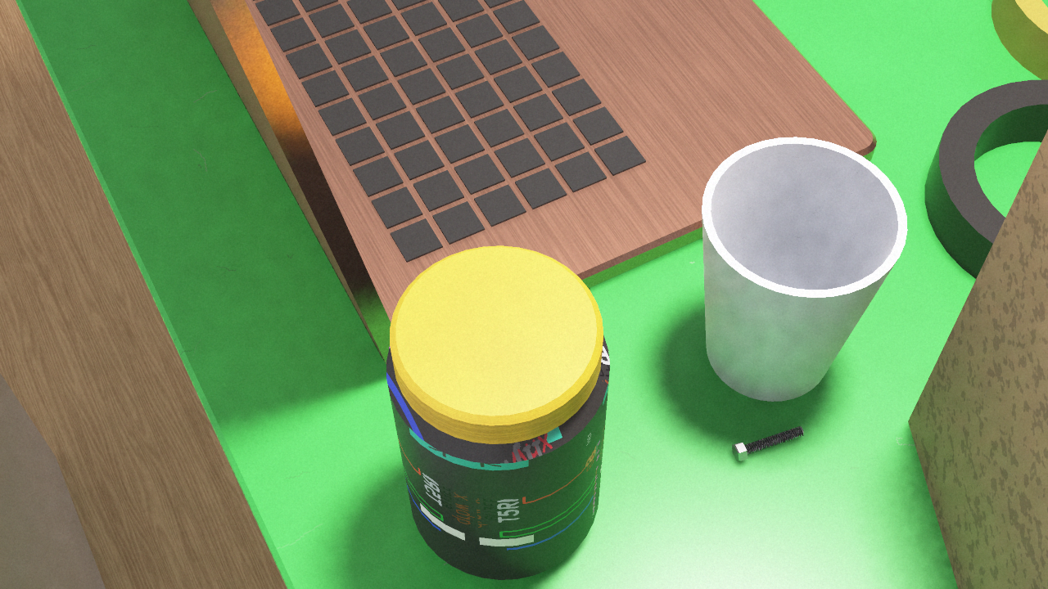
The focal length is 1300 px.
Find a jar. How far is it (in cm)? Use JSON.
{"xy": [499, 408], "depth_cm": 36.4}
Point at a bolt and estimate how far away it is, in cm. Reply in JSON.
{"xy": [765, 442], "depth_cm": 48.0}
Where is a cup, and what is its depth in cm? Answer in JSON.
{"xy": [796, 242], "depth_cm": 49.1}
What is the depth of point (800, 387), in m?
0.486
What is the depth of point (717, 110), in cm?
56.3
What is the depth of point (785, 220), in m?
0.484
